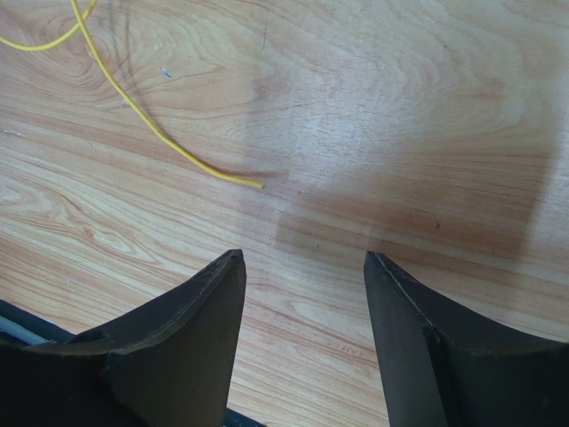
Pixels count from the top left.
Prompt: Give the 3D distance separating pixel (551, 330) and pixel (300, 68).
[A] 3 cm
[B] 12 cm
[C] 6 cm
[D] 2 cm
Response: B

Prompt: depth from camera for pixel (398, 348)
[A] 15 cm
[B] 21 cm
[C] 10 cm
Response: C

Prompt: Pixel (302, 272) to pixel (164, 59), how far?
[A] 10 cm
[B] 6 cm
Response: A

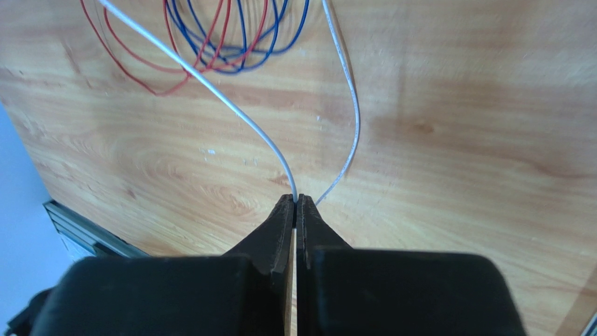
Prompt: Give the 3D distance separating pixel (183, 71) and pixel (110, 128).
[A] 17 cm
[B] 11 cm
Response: A

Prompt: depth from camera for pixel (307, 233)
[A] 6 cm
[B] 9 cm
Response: B

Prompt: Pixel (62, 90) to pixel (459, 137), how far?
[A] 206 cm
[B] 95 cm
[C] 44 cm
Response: C

